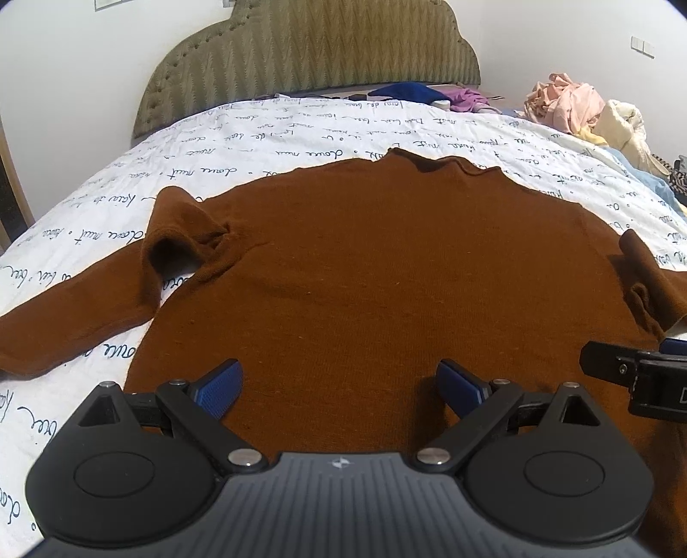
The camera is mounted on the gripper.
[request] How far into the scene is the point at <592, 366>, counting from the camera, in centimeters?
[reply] 12.9 cm
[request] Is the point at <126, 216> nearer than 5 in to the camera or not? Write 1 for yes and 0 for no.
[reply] 0
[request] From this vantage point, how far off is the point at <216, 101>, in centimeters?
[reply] 90.6 cm
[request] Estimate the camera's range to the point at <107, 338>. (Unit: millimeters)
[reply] 183 mm
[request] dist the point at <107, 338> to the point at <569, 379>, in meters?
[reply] 0.313 m
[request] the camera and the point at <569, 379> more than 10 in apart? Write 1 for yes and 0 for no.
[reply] 0
